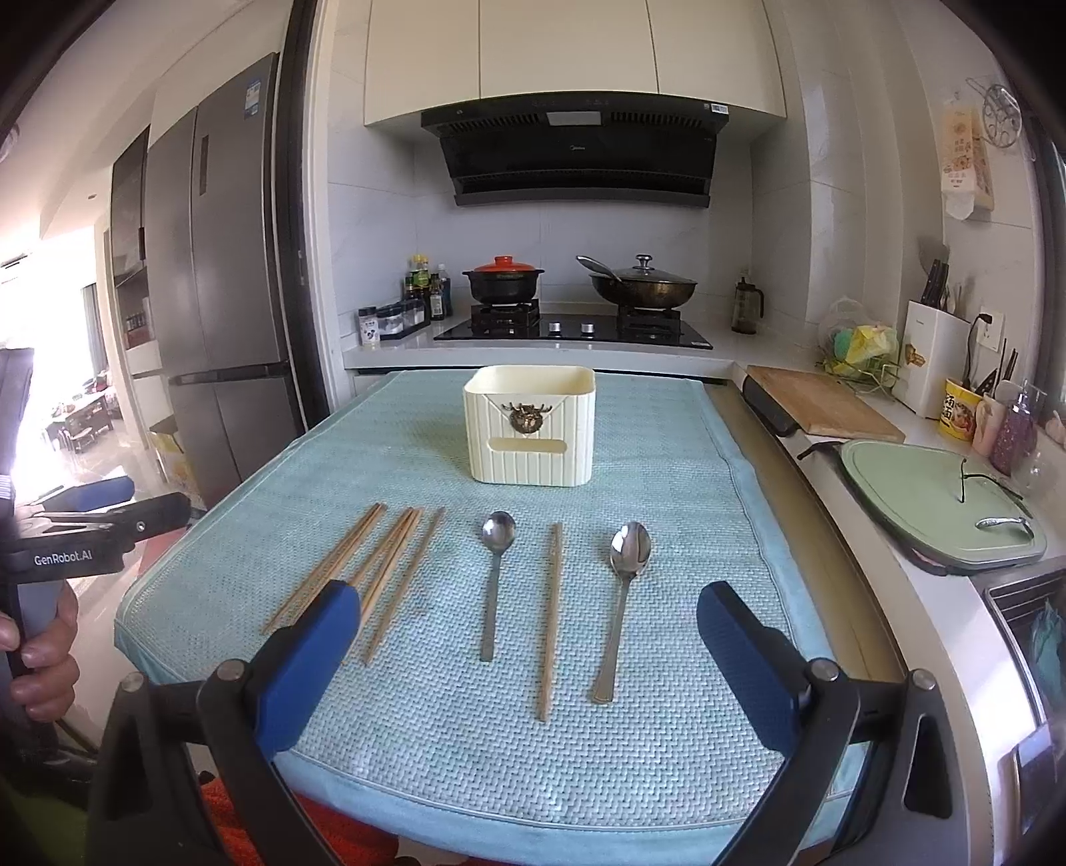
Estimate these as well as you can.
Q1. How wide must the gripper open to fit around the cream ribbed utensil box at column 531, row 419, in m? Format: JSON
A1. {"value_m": 0.158}

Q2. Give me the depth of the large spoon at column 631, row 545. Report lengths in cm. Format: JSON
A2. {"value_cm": 39.6}

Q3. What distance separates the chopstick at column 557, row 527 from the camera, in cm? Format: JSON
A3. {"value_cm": 45.4}

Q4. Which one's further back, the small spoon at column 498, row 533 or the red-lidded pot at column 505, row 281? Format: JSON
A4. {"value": "red-lidded pot"}

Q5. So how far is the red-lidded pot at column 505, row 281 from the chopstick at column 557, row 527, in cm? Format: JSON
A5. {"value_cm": 90.4}

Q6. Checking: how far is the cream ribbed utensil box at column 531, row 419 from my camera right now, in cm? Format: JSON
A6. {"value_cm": 48.9}

